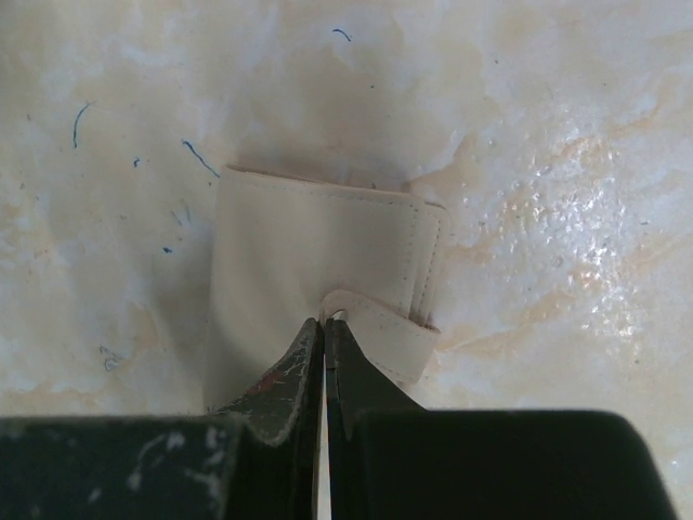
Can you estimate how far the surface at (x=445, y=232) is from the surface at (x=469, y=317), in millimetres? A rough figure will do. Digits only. 32
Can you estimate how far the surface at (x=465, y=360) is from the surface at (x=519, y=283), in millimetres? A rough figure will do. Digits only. 34
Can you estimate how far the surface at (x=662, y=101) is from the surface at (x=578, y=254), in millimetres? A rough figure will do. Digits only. 50
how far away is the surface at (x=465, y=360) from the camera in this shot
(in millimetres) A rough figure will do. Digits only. 169
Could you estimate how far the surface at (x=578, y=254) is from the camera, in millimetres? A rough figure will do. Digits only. 152
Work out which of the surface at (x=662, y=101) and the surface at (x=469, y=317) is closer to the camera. surface at (x=662, y=101)
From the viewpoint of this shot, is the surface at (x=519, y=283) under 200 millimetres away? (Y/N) Y.
